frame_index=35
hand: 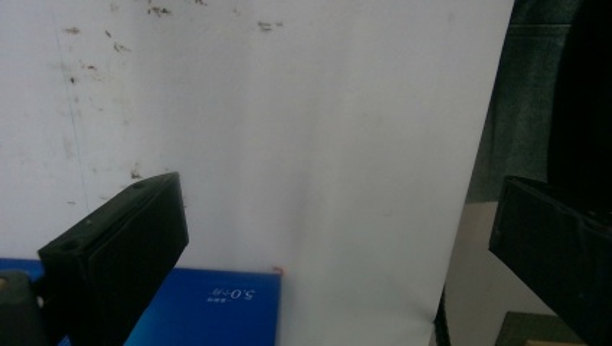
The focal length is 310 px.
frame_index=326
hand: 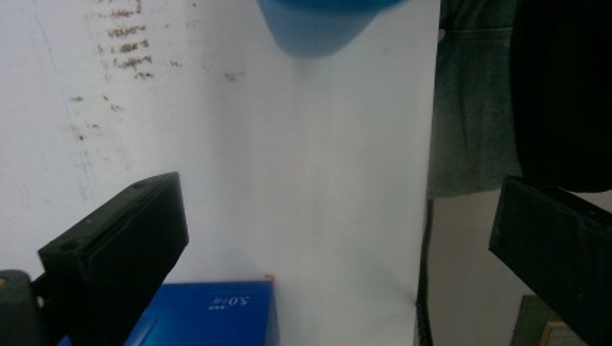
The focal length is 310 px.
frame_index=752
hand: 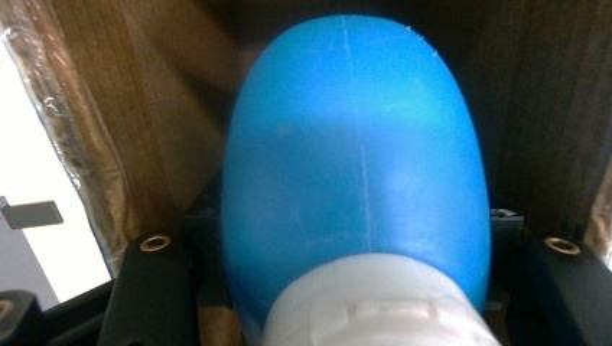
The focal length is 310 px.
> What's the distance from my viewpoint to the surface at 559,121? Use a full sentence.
The estimated depth of the surface at 559,121 from the camera is 69 mm.
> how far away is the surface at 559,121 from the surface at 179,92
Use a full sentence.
The distance separating the surface at 179,92 and the surface at 559,121 is roughly 100 mm.
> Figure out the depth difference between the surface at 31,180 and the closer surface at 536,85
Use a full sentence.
The range offset of the surface at 31,180 beyond the surface at 536,85 is 173 mm.
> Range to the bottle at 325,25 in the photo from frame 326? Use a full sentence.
The depth at the bottle at 325,25 in the photo from frame 326 is 237 mm.
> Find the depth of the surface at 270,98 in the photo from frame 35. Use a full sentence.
The surface at 270,98 in the photo from frame 35 lies at roughly 220 mm from the camera.
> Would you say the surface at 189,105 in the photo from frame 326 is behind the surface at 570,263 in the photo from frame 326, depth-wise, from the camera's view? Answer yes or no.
Yes.
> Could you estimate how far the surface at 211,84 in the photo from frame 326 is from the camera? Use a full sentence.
The depth of the surface at 211,84 in the photo from frame 326 is 249 mm.
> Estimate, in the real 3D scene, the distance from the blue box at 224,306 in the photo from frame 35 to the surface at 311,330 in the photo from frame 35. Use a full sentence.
The blue box at 224,306 in the photo from frame 35 and the surface at 311,330 in the photo from frame 35 are 100 mm apart.
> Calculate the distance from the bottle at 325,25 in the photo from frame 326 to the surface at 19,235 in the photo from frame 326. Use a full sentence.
As the crow flies, the bottle at 325,25 in the photo from frame 326 to the surface at 19,235 in the photo from frame 326 is 331 mm.
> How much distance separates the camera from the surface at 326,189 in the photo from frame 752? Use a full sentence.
The distance from the camera to the surface at 326,189 in the photo from frame 752 is 69 mm.
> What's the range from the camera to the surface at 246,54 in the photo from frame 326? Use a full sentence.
As far as I can tell, the surface at 246,54 in the photo from frame 326 is 242 mm from the camera.
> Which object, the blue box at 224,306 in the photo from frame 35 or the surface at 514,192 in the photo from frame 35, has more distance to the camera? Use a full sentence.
Measured from the camera, the farther of the blue box at 224,306 in the photo from frame 35 and the surface at 514,192 in the photo from frame 35 is the blue box at 224,306 in the photo from frame 35.
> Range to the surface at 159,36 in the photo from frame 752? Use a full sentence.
The surface at 159,36 in the photo from frame 752 appears at a camera distance of 86 mm.
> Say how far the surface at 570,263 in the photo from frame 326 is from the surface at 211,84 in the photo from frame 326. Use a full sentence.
The straight-line distance between the surface at 570,263 in the photo from frame 326 and the surface at 211,84 in the photo from frame 326 is 242 mm.
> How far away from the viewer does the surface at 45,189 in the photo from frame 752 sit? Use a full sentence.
The surface at 45,189 in the photo from frame 752 lies at roughly 250 mm from the camera.
